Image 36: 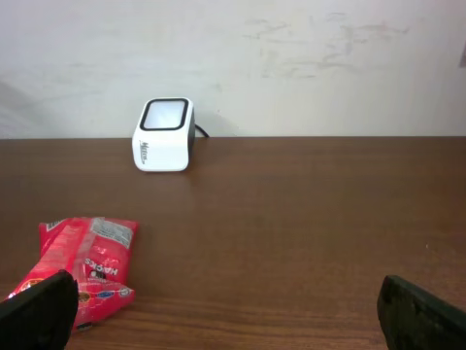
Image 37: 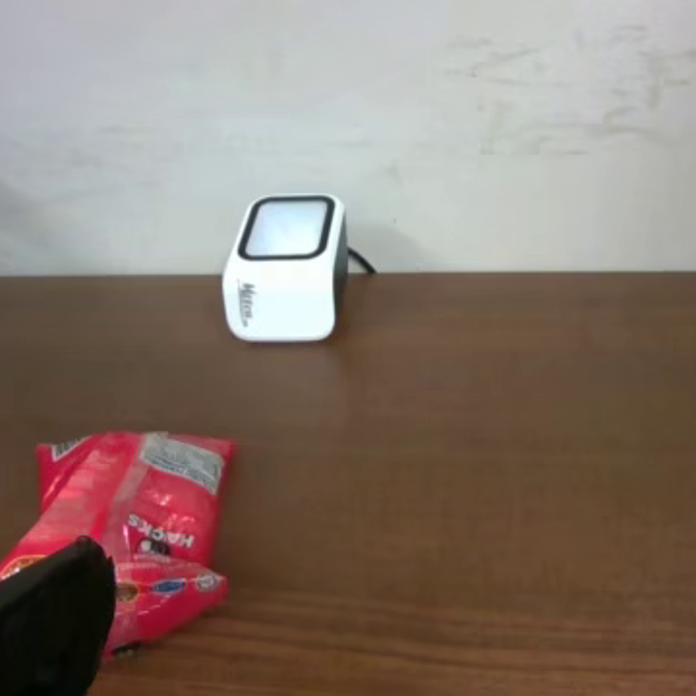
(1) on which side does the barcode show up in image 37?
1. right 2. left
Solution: 2. left
